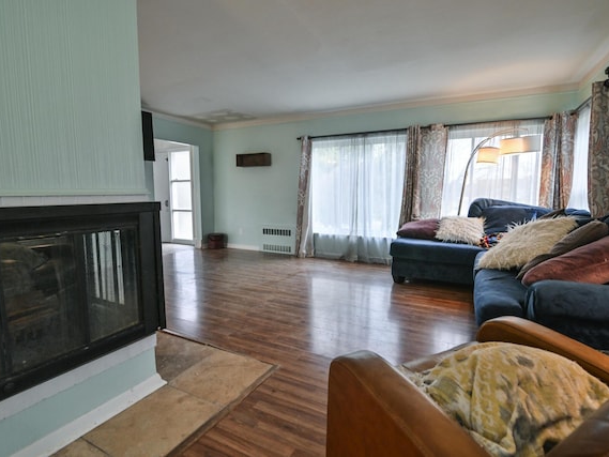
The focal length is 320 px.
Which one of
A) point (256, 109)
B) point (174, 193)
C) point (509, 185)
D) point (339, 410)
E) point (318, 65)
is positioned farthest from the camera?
point (174, 193)

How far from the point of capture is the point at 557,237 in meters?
2.39

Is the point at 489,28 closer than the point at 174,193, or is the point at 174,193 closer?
the point at 489,28

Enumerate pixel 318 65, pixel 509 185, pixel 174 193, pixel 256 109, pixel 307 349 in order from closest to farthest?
pixel 307 349 → pixel 318 65 → pixel 509 185 → pixel 256 109 → pixel 174 193

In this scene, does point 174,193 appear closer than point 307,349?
No

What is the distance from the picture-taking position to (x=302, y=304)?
3.18 m

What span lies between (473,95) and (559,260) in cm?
318

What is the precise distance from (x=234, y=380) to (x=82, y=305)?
2.94 ft

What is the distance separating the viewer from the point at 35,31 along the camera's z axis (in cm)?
132

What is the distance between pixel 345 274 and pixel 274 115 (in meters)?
2.96

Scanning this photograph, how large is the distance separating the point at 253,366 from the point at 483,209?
3465 millimetres

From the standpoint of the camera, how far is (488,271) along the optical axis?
103 inches

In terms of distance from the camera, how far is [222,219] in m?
6.49

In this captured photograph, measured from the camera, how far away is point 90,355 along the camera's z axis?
5.01 feet

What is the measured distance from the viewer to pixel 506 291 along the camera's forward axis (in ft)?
6.65

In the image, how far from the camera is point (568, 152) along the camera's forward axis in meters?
3.71

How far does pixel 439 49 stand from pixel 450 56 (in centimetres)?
22

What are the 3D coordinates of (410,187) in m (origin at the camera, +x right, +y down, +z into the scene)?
(1.52, -0.58, 4.59)

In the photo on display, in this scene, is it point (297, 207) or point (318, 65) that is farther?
point (297, 207)

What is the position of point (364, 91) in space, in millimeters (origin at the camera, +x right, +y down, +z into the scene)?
(779, -1770, 4159)

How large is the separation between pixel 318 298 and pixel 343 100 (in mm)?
2836

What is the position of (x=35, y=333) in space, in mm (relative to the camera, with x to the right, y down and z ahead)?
(-1121, 438, 1386)

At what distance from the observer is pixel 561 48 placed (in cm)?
287
